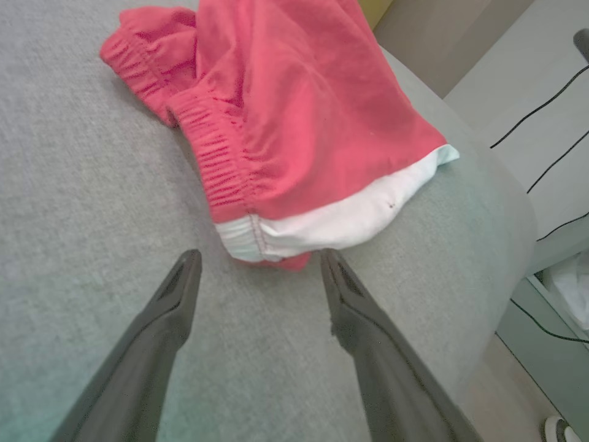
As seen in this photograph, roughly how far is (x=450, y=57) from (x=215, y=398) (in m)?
1.007

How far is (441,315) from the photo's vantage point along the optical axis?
19.9cm

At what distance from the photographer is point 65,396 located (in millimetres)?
75

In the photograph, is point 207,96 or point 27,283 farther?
point 207,96

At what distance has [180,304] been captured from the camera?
77mm

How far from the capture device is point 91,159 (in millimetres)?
118

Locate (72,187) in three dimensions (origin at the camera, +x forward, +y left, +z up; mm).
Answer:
(107, 86, 13)

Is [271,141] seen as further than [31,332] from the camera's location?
Yes

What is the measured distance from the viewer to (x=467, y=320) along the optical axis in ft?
0.700

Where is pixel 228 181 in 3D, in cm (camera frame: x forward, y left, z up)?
(11.2, 2.5, 1.5)

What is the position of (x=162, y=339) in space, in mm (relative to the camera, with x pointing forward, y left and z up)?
(68, 32, -29)

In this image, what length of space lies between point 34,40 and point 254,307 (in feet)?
0.581

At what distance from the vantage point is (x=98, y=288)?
94 millimetres

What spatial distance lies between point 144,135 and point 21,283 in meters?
0.085

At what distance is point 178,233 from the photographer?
0.122 m

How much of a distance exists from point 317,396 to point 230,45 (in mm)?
164

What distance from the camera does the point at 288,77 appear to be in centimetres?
13.3

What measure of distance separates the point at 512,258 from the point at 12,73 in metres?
0.403

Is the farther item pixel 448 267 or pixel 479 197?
pixel 479 197

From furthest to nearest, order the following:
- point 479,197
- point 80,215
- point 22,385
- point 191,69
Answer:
point 479,197 → point 191,69 → point 80,215 → point 22,385

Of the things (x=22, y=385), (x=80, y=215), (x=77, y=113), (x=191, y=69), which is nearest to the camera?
(x=22, y=385)

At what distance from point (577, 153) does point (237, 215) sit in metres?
1.100

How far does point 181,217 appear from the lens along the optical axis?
127mm
